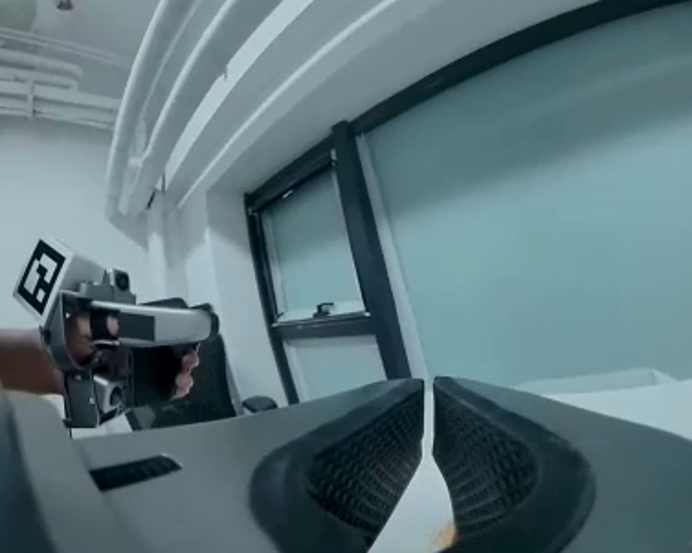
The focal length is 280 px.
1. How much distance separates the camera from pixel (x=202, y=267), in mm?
I'd say 1837 mm.
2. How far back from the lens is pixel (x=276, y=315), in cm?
I'd say 185 cm.
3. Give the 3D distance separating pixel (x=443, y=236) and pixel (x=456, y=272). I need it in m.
Roughly 0.15 m.
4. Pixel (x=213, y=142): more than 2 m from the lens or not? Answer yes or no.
No.
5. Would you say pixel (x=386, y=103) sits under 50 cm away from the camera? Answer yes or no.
No.
